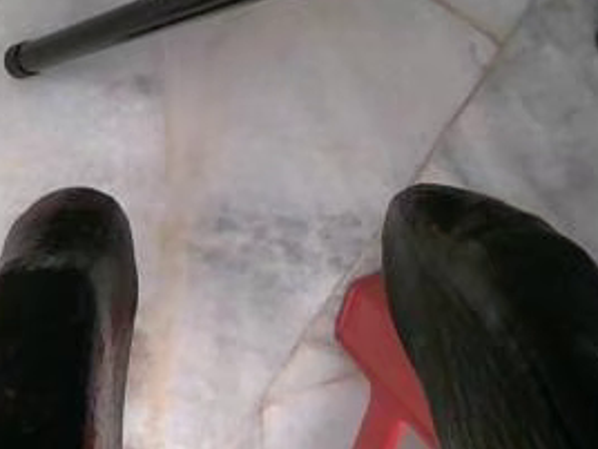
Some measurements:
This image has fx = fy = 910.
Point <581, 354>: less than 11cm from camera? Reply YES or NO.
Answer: YES
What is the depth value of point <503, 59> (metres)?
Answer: 0.692m
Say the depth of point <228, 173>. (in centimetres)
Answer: 65.2cm
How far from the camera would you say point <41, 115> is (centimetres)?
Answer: 62.1cm
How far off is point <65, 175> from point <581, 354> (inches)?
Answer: 23.2in
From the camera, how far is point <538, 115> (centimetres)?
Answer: 70.1cm
